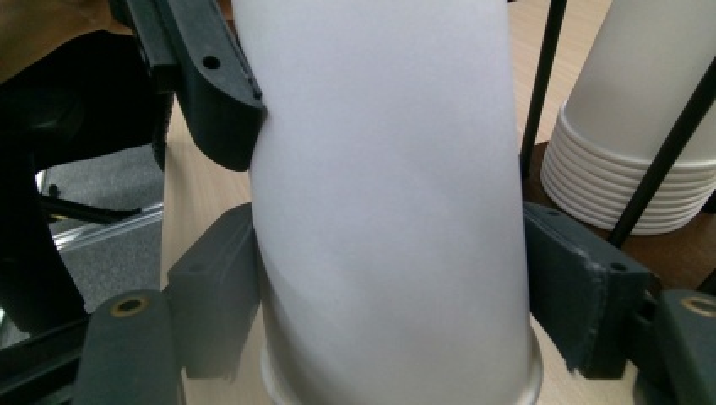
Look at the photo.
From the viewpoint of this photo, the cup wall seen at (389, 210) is 2.1 inches away.
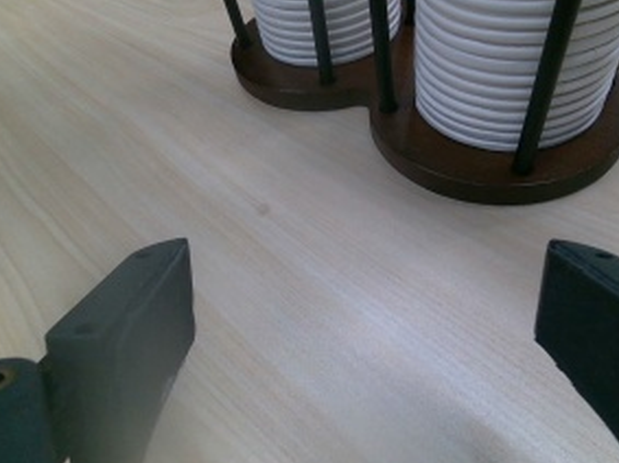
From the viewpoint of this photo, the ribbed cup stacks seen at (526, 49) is 5.8 inches away.
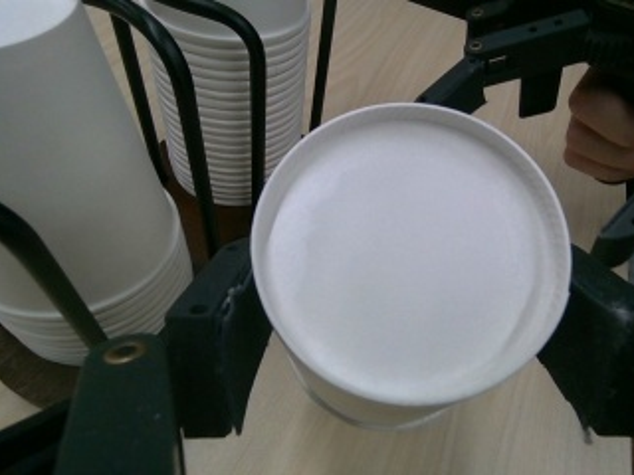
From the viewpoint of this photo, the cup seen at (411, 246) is 3.0 inches away.
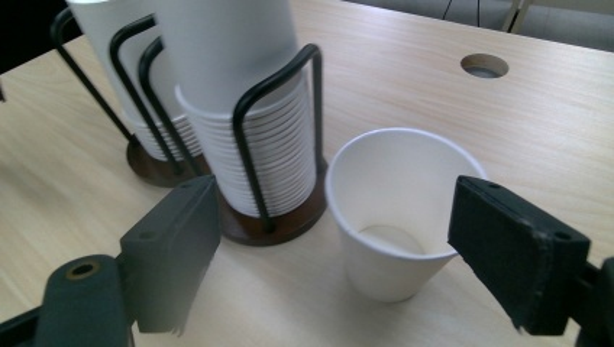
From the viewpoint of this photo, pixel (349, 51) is 15.3 inches away.
